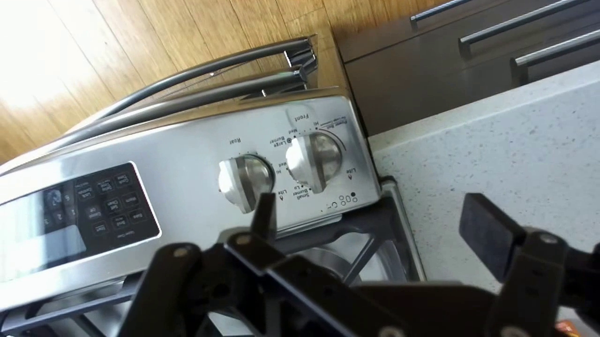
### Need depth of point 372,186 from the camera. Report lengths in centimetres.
33.8 centimetres.

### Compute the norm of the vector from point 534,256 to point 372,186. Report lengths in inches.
9.3 inches.

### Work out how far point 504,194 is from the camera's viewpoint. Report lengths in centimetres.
37.4 centimetres.

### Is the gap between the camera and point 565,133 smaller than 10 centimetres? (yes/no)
No.

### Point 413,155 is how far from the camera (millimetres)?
355 millimetres.

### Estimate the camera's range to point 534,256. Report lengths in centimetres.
10.3 centimetres.

